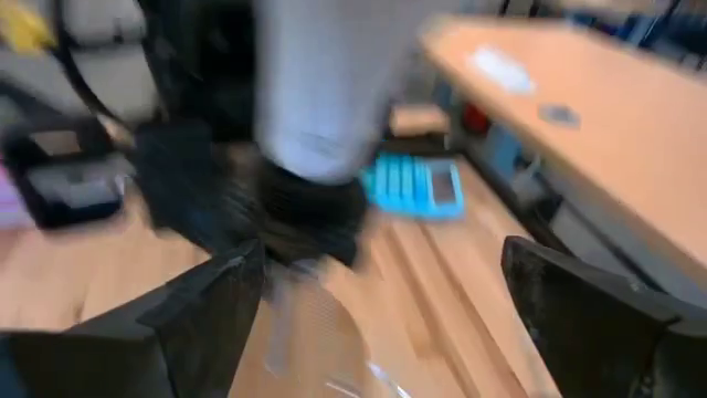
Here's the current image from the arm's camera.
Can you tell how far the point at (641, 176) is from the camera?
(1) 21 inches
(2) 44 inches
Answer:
1
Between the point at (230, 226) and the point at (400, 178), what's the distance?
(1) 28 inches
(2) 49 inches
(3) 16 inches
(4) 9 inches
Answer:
3
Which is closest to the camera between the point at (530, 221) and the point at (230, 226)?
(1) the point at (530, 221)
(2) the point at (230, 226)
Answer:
2
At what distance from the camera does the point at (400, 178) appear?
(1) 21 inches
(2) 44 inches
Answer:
1
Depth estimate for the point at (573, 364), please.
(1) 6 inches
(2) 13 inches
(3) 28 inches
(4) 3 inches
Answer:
4
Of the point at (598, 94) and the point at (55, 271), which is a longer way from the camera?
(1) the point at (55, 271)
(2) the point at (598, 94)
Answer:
2
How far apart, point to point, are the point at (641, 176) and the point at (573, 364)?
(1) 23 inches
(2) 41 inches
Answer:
1
